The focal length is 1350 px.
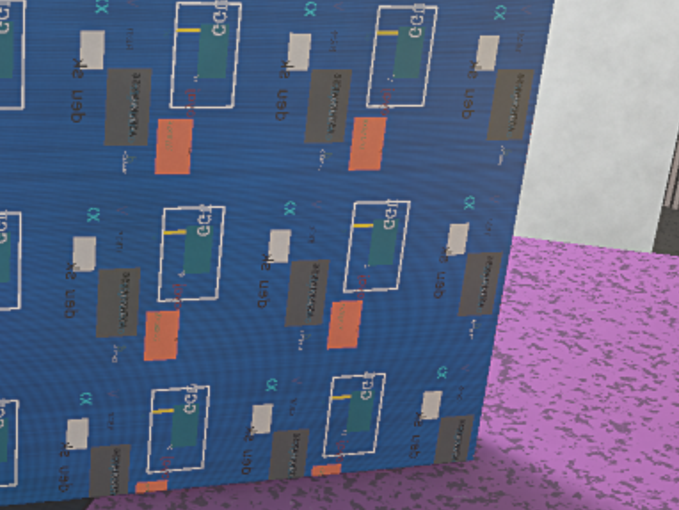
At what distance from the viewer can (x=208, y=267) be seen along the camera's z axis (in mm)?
410

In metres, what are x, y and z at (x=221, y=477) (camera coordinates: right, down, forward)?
(-0.039, 0.073, 0.442)

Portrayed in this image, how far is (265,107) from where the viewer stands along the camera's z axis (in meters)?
0.40

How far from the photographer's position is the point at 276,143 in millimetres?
403

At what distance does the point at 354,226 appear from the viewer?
424 millimetres

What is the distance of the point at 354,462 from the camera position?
0.46 m

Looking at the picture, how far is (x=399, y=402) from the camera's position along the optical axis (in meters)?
0.46

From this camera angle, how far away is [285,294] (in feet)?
1.39

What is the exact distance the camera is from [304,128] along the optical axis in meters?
0.40

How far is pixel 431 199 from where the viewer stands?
0.43 m
